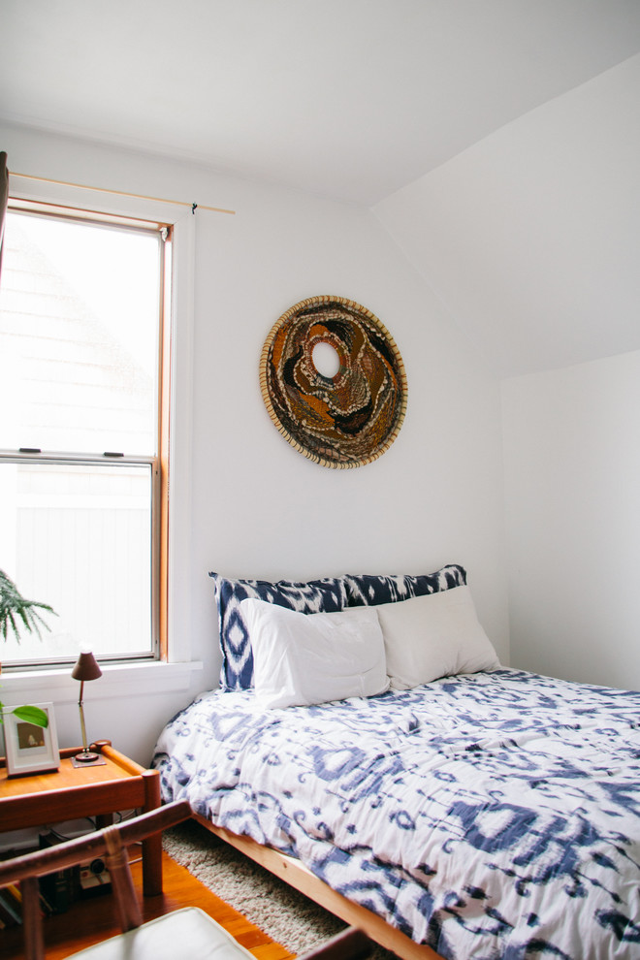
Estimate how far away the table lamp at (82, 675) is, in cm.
265.0
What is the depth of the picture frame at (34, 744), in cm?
255.9
